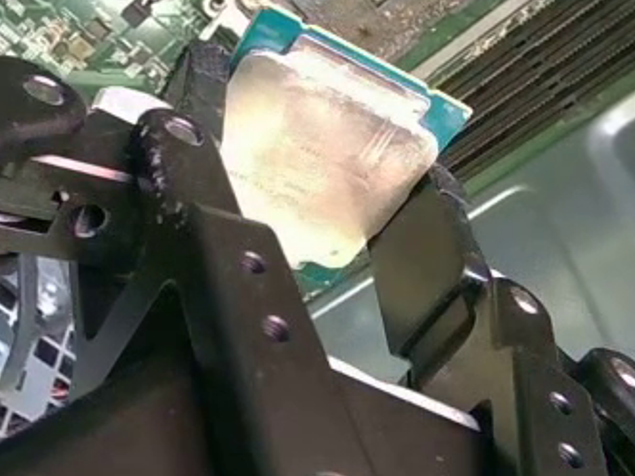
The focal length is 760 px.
- camera-to-spot at pixel (x=634, y=77) distance: 0.261 m
- the spot at pixel (x=56, y=452) z distance from camera: 0.062 m
- the spot at pixel (x=310, y=341) to the spot at pixel (x=56, y=452) straight line: 0.028 m
